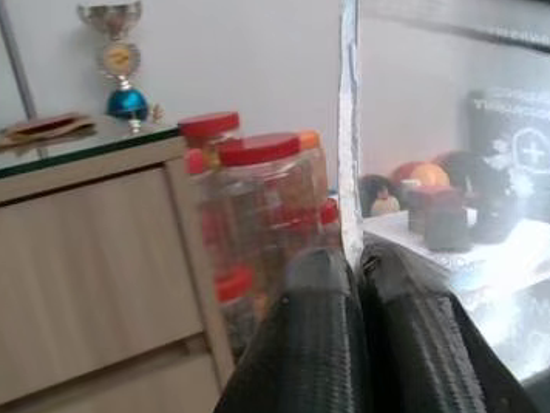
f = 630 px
> Tell me the distance from the viewpoint to point (121,367). In mm, please.
541 millimeters
> Depth of point (513,283) from the viewer? In mm, please.
117 millimeters
> Judging by depth only, is point (247,189) nearer to the viewer than point (116,308)? Answer yes or no.
No
